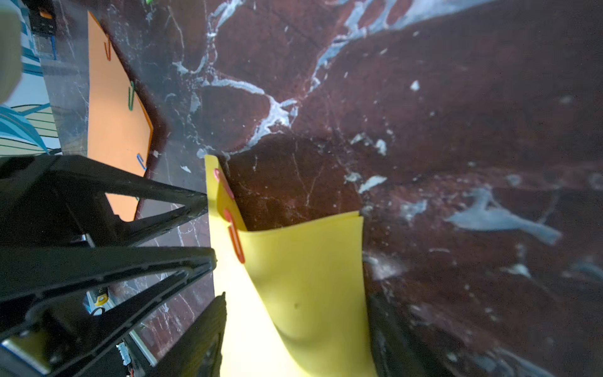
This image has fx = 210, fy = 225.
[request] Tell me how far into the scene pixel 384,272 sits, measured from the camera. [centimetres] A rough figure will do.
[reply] 9 cm
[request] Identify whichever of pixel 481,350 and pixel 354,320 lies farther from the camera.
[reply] pixel 354,320
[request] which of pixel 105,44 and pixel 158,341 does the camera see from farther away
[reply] pixel 158,341
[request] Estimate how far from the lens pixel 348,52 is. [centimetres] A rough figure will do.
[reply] 8 cm
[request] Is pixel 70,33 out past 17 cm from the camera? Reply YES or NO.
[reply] YES
